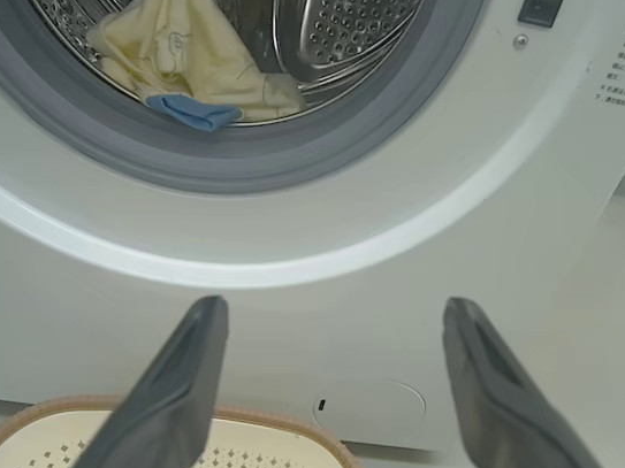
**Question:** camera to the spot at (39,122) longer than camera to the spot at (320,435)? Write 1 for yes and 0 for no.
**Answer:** 0

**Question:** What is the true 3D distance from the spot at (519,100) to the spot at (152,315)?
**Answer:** Approximately 327 mm.

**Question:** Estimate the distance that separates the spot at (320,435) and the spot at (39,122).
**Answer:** Approximately 309 mm.

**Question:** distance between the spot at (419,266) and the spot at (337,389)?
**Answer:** Approximately 168 mm.

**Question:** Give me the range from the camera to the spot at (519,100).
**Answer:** Approximately 360 mm.

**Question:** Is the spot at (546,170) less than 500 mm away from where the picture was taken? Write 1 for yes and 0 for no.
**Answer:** 1

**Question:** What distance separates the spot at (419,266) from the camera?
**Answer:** Approximately 429 mm.

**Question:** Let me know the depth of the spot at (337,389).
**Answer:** Approximately 529 mm.

